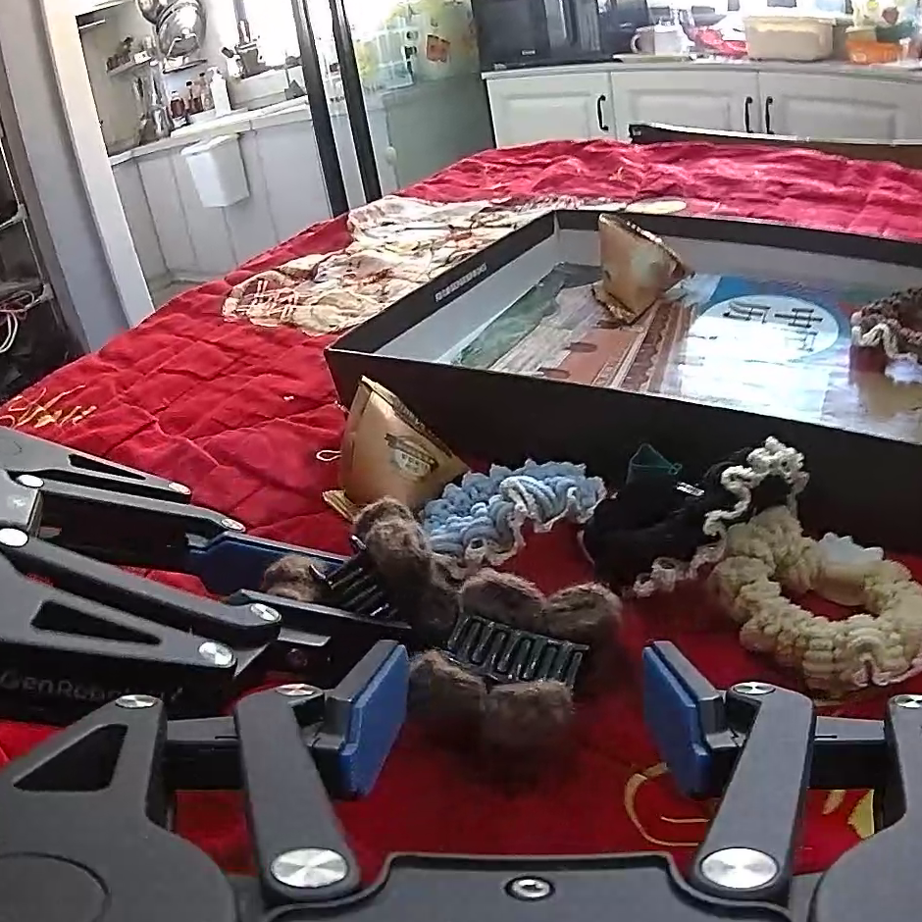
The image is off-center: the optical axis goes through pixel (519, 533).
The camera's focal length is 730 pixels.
What translation vector, in cm, points from the camera to the gold packet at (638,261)? Axes: x right, y down, z forward.

(5.8, -11.4, 37.0)

